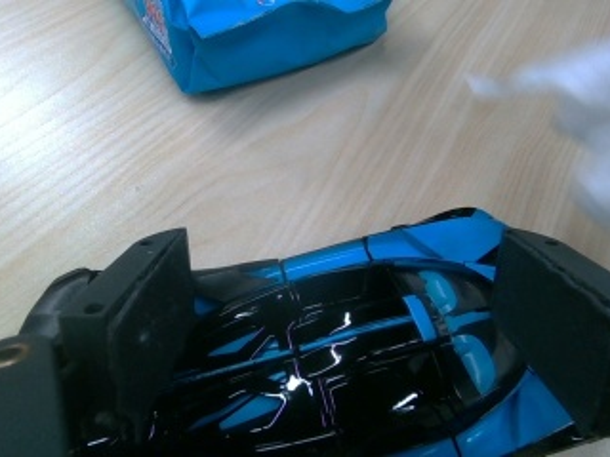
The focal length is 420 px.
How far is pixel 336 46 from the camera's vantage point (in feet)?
0.663

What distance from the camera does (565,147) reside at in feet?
0.599

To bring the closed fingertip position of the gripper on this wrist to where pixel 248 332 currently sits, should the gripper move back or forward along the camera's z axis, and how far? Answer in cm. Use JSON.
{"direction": "back", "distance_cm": 1.9}

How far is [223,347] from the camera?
0.279 ft

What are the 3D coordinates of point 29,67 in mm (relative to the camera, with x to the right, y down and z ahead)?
(-134, -78, 198)

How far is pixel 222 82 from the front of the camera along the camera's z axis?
182 millimetres

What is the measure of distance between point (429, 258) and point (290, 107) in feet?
0.347

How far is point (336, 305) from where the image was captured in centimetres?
9.9

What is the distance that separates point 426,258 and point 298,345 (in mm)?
46

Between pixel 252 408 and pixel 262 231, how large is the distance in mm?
73

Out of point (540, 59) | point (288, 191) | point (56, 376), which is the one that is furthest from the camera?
point (540, 59)

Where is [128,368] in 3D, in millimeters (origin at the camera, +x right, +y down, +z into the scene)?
(-28, 22, 65)

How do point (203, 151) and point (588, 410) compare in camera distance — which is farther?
point (203, 151)

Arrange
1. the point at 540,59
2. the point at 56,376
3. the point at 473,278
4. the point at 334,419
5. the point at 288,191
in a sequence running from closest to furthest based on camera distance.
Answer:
1. the point at 56,376
2. the point at 334,419
3. the point at 473,278
4. the point at 288,191
5. the point at 540,59

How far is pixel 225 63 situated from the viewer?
174mm

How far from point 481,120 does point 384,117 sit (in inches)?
1.78

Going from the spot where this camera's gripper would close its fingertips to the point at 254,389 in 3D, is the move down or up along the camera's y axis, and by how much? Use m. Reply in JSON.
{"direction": "down", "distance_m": 0.026}

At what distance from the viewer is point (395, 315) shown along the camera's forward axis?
99mm

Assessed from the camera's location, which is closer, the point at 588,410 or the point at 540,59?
the point at 588,410

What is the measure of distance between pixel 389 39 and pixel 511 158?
100mm

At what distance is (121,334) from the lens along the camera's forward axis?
6.3cm

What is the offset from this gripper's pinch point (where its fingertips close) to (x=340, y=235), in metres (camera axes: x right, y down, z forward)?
(0.004, -0.005, 0.035)

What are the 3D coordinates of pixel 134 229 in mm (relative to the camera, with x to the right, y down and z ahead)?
(-61, 0, 146)

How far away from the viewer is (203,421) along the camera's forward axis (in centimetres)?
7.7

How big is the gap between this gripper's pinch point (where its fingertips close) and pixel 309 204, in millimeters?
47

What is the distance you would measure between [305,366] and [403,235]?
0.050 m

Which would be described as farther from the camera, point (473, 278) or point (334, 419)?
point (473, 278)
